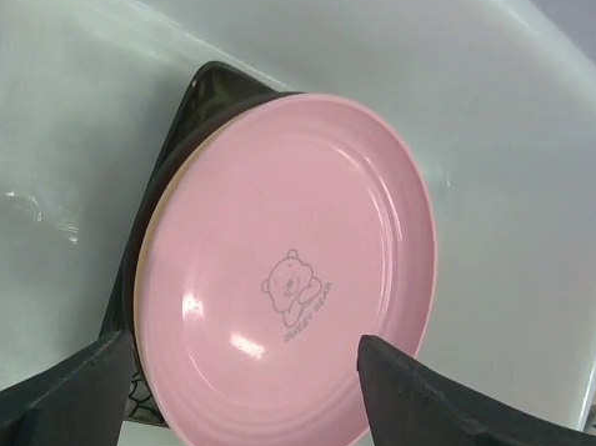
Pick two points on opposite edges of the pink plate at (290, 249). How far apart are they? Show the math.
Actual size ≈ 18.4 cm
Edges: (185, 442), (386, 125)
Apparent size = √((386 − 185)² + (442 − 125)²) = 375 px
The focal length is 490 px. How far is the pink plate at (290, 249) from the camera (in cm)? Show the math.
Distance from the camera = focal length × actual size ÷ apparent size = 490 × 18.4 ÷ 375 = 24.0 cm
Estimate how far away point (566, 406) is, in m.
0.308
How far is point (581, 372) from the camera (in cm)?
30.6
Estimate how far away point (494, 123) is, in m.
0.311
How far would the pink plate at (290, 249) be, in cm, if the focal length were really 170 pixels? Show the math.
Distance from the camera = focal length × actual size ÷ apparent size = 170 × 18.4 ÷ 375 = 8.3 cm
